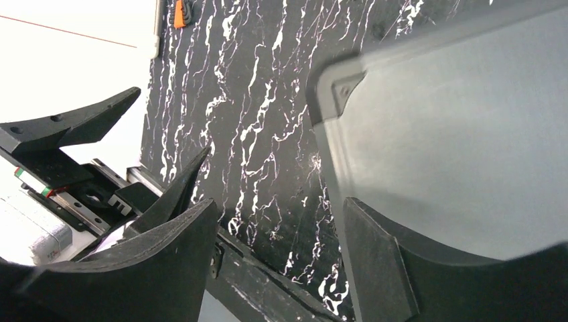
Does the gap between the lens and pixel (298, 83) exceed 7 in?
yes

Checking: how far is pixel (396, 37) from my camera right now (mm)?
approximately 333 mm

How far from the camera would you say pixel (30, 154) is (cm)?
approximately 22.9 cm

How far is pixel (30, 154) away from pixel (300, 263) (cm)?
approximately 35.0 cm

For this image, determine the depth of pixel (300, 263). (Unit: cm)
approximately 44.3 cm

